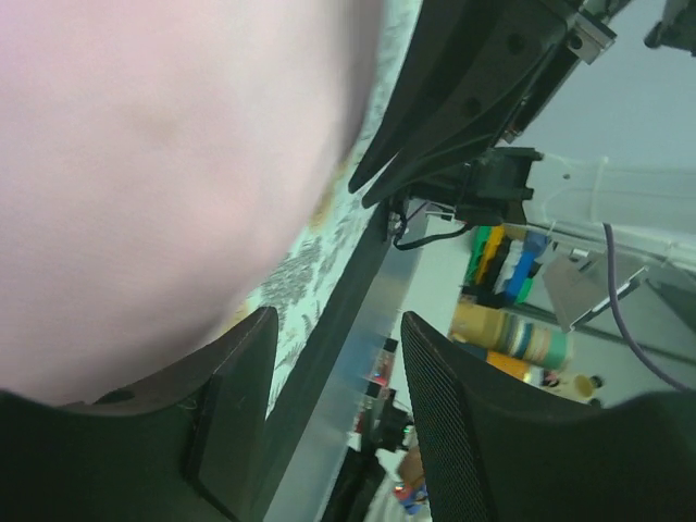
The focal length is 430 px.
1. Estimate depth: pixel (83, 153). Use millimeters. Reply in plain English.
The range from the camera to pixel (83, 153) is 103 mm.
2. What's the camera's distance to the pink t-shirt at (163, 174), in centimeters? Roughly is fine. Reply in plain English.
Relative to the camera, the pink t-shirt at (163, 174) sits at a depth of 13 cm.
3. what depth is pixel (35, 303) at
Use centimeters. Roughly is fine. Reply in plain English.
The camera sees pixel (35, 303) at a depth of 10 cm.
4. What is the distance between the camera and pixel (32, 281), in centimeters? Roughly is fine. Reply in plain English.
Relative to the camera, pixel (32, 281) sits at a depth of 10 cm.
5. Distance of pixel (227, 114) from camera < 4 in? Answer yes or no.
no
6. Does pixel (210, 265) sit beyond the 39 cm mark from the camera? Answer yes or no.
no
